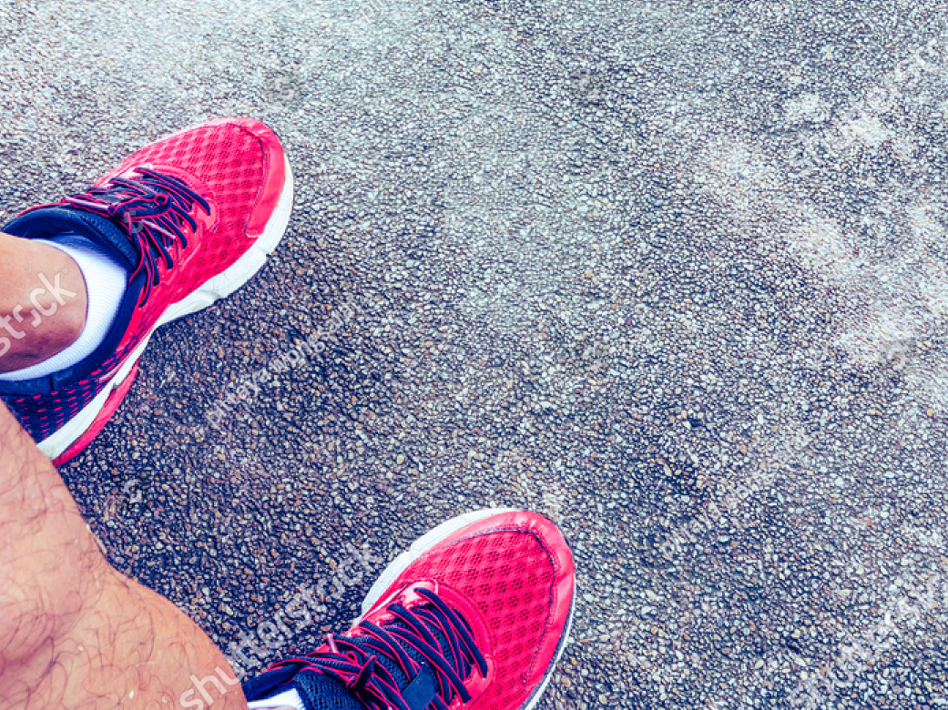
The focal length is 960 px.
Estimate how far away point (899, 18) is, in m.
0.767
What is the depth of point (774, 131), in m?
0.728
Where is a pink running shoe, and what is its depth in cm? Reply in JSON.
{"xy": [165, 258], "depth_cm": 60.3}
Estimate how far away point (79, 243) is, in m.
0.579
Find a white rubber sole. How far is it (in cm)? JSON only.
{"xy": [183, 309], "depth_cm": 64.0}
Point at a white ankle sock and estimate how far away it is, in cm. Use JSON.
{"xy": [96, 306], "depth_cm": 56.4}
